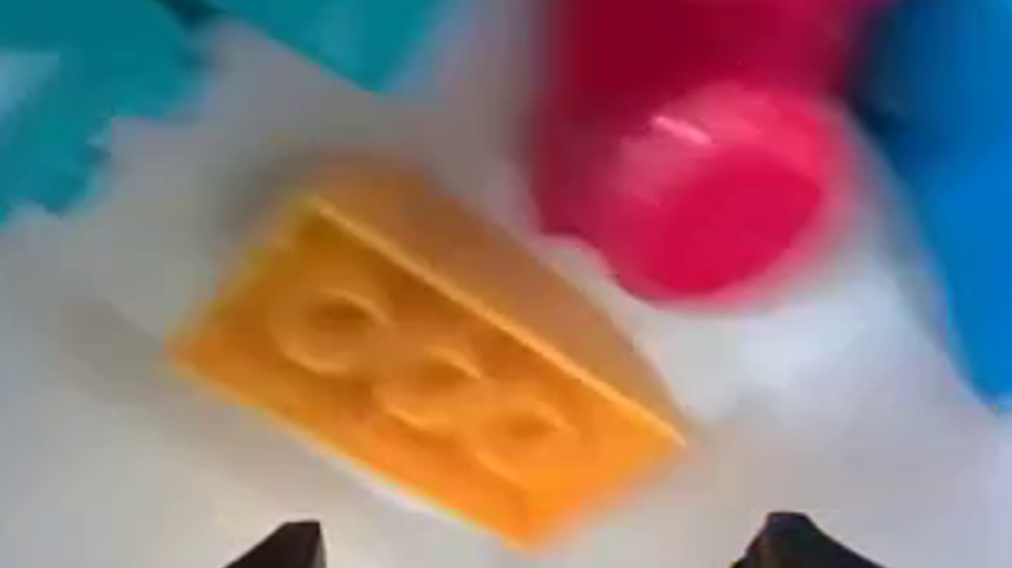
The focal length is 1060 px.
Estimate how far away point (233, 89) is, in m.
0.13
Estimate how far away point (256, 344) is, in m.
0.13
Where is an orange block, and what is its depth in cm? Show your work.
Location: (426, 383)
Endpoints: (369, 475), (525, 253)
Apparent span = √((525 - 369)² + (475 - 253)²) = 271 px
Physical span ≈ 3.6 cm
Distance = focal length · physical span / apparent span = 1060 · 3.6 / 271 = 14.1 cm
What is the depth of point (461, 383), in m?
0.14
